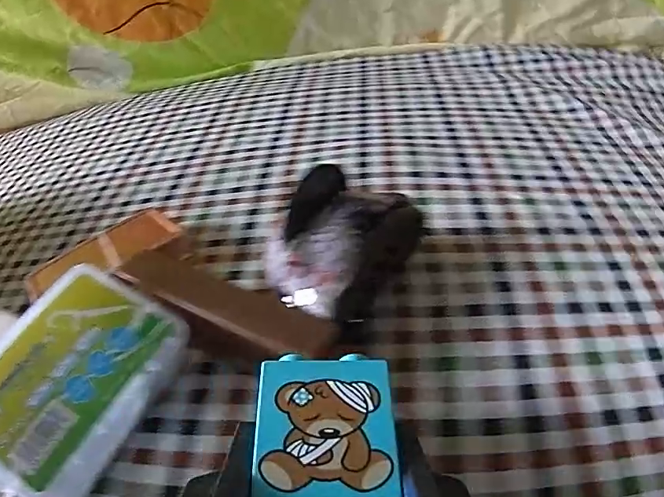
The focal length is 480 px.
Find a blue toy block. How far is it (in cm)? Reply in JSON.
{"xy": [326, 485], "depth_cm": 9.5}
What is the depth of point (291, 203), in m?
0.169
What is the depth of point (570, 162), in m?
0.244
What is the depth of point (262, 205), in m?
0.241
